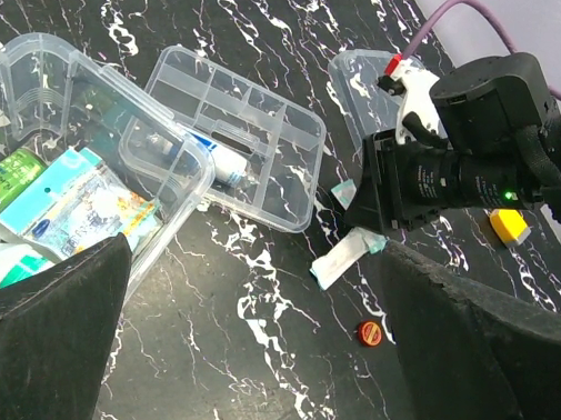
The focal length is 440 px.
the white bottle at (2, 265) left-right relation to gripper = left
